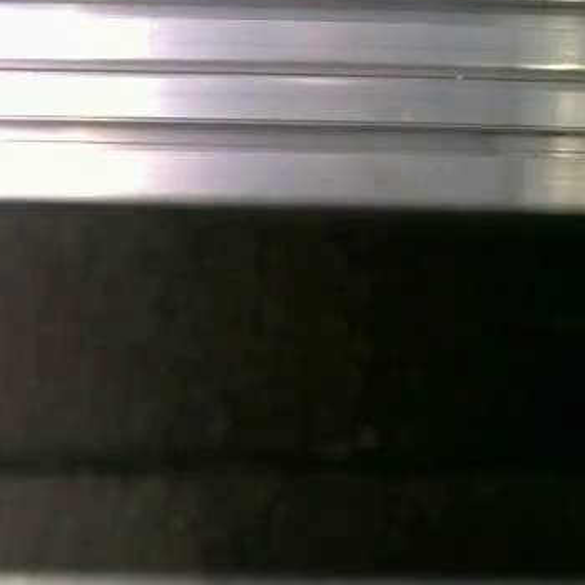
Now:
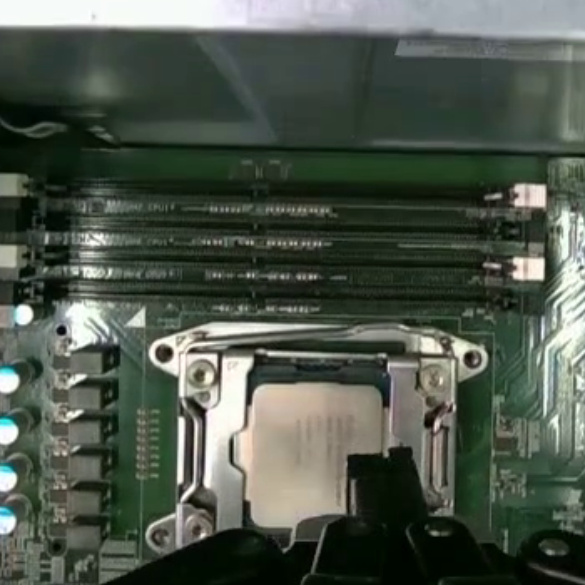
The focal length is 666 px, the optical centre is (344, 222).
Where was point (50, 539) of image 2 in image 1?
out of view
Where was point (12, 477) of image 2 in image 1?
out of view
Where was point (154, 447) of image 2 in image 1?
out of view
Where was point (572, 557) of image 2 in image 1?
on the gripper
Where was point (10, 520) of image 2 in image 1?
out of view
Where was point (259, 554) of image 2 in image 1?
on the gripper
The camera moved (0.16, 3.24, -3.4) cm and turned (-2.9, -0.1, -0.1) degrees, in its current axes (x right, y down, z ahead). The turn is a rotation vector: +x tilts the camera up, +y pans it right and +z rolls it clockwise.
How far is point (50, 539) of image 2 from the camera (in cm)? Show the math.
Match in image 1: out of view, so can't triangulate
Depth by eye ≈ 20.1 cm
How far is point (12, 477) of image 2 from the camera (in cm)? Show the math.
Match in image 1: out of view, so can't triangulate
Depth by eye ≈ 19.2 cm
